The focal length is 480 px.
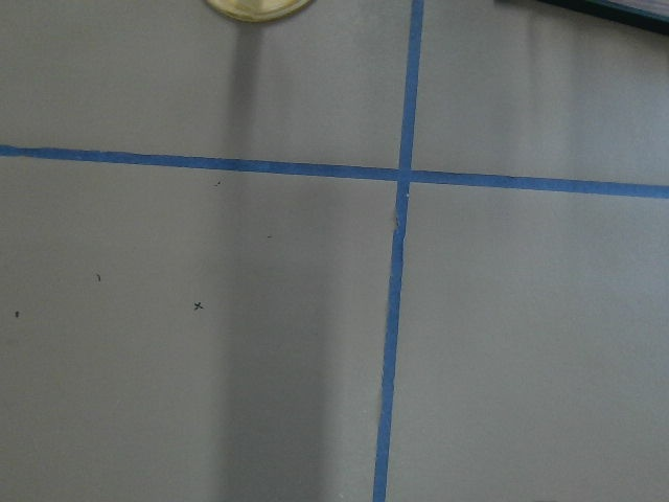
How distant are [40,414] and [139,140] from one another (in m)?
0.267

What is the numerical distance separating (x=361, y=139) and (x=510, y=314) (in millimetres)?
191

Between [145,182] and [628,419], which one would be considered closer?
[628,419]

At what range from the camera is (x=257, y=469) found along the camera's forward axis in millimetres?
412

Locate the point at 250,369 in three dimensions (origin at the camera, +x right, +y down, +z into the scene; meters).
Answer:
(-0.074, 0.104, 0.418)

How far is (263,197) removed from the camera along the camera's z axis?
424 mm

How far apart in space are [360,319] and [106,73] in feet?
1.074

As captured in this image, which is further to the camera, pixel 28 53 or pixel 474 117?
pixel 28 53

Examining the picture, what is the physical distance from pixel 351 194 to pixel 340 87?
94mm

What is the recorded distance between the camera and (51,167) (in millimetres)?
454

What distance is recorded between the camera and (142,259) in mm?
436

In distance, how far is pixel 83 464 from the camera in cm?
43.4

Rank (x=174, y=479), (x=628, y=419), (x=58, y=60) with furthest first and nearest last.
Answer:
(x=58, y=60) → (x=174, y=479) → (x=628, y=419)

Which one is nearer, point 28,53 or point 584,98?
point 584,98

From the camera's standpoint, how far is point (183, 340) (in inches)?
16.81

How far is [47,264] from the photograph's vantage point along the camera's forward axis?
0.449 meters

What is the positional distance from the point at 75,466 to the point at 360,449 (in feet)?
0.850

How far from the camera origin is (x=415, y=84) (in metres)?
0.412

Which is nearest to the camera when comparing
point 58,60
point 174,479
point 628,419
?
point 628,419

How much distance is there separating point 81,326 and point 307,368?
0.699ft

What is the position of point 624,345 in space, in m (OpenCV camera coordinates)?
(0.227, 0.076, 0.379)

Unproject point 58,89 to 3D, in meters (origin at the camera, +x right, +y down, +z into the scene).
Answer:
(-0.264, -0.152, 0.457)

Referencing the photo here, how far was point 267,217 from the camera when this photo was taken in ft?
1.388
